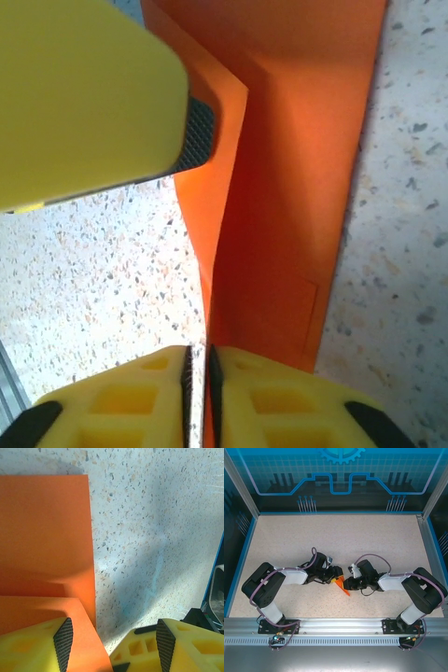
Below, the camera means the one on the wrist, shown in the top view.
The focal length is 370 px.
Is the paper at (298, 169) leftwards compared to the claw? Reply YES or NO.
NO
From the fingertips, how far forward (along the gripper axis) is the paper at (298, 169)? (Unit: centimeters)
2.0 cm
